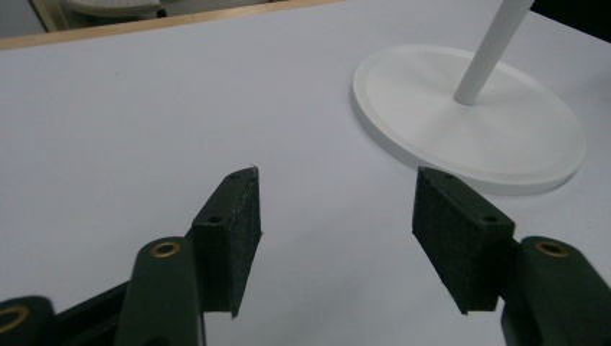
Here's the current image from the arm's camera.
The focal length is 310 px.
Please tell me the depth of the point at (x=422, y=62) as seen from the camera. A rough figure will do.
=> 34 centimetres
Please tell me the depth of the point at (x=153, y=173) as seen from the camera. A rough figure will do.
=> 21 centimetres
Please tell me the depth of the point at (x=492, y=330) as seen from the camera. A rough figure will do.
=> 16 centimetres
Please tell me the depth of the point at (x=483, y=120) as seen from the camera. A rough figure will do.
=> 28 centimetres
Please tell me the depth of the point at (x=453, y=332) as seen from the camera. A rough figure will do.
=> 16 centimetres
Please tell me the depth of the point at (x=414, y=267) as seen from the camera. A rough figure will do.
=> 18 centimetres
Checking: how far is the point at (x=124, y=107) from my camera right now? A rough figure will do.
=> 25 centimetres
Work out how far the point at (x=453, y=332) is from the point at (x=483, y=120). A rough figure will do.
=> 19 centimetres
